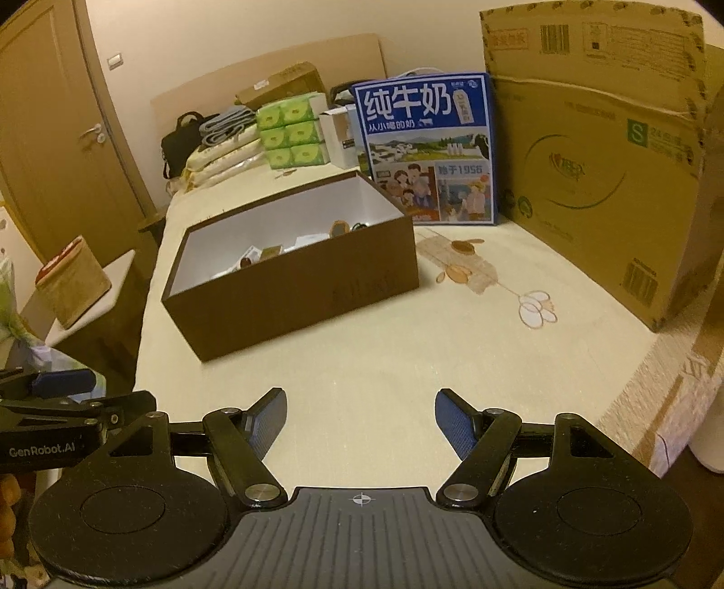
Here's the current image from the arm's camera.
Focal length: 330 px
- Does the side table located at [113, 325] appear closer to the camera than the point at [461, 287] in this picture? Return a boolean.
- False
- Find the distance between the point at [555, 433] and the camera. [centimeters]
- The depth is 7.4 cm.
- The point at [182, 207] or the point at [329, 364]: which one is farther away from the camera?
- It's the point at [182, 207].
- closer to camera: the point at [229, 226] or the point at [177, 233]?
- The point at [229, 226], by the look of it.
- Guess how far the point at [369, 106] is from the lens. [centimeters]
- 49.8 cm from the camera.
